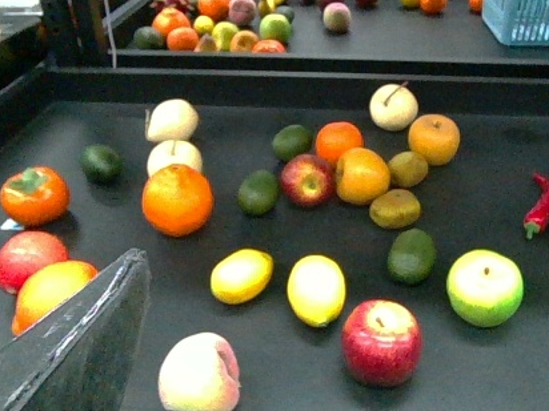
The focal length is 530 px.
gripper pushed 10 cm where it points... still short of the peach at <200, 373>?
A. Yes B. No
A
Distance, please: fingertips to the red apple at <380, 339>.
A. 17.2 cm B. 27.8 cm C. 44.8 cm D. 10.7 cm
C
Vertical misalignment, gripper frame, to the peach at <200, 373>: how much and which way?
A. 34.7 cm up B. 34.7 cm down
B
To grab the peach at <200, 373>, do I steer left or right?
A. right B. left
B
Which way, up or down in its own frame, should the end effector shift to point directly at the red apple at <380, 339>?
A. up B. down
B
